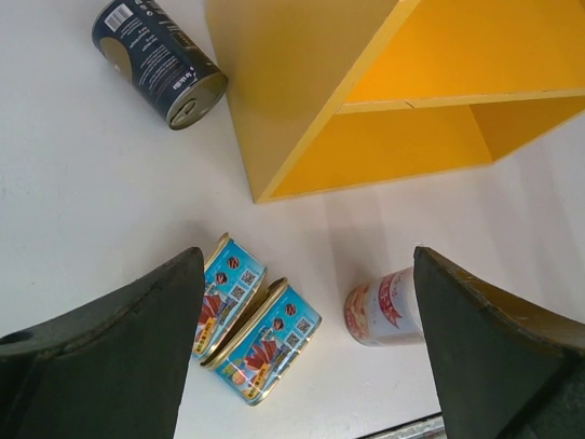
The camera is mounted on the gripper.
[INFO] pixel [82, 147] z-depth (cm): 39.9
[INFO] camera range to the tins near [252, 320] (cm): 34.7
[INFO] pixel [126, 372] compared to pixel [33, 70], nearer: pixel [126, 372]
